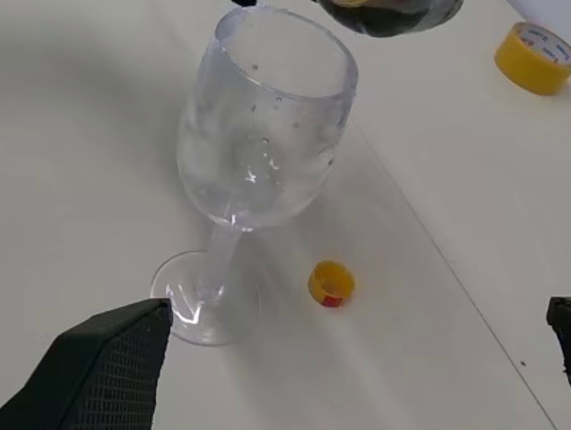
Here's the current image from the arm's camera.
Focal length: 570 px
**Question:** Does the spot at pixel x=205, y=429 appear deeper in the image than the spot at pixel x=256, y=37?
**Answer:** Yes

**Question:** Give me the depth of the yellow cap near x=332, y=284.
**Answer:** Approximately 36.6 centimeters

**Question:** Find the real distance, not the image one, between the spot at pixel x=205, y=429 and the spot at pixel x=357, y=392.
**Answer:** Approximately 9.5 centimeters

